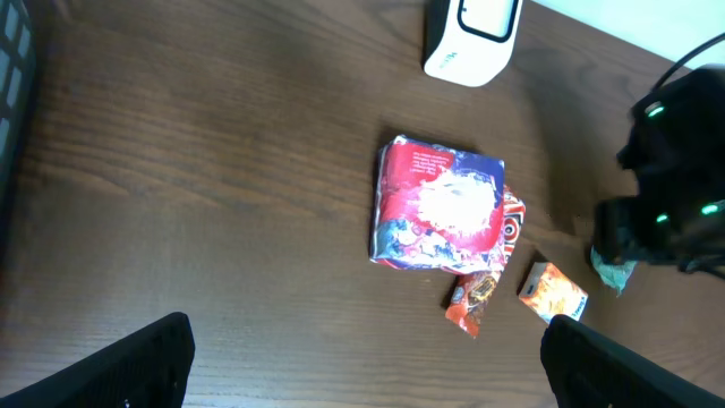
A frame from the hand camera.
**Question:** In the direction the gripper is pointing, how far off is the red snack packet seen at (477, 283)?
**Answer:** Around 0.241 meters to go.

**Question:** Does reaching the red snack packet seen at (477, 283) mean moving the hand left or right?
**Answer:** Hmm, right.

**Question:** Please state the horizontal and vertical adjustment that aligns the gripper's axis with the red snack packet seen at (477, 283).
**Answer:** The gripper should go 0.118 meters right and 0.173 meters down.

